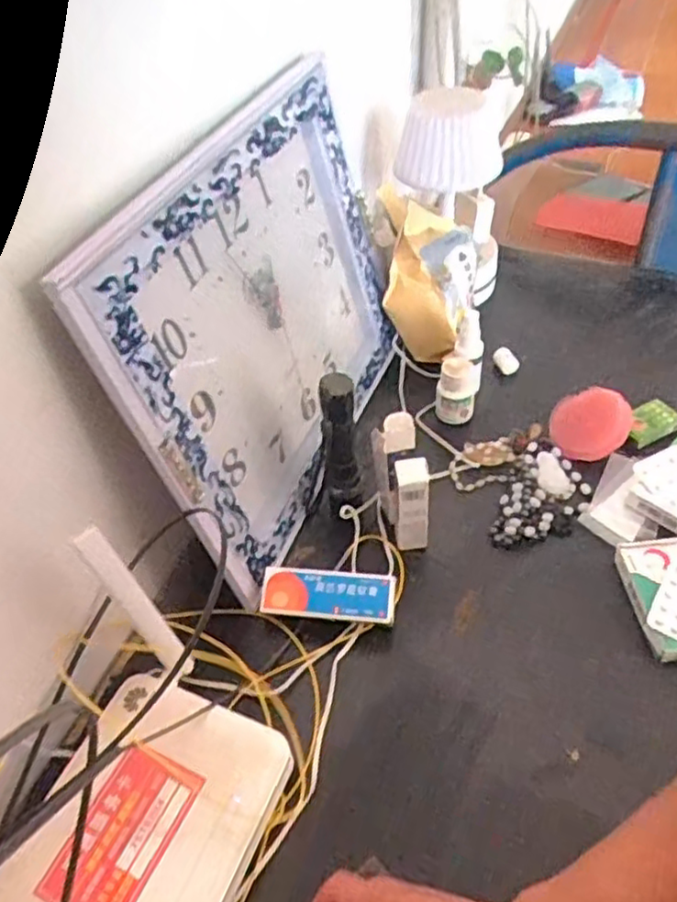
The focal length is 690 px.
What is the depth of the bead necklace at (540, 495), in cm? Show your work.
Opposite edges: (538, 442), (505, 549)
Real size: about 10.3 cm
Apparent size = sqrt((538 - 505)^2 + (549 - 442)^2) = 112 px
Depth = focal length * real size / apparent size = 690 * 10.3 / 112 = 63.5 cm
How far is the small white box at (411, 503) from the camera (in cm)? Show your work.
Opposite edges: (411, 457), (411, 550)
Real size: about 7.9 cm
Apparent size = 550 - 457 = 93 px
Depth = focal length * real size / apparent size = 690 * 7.9 / 93 = 58.6 cm
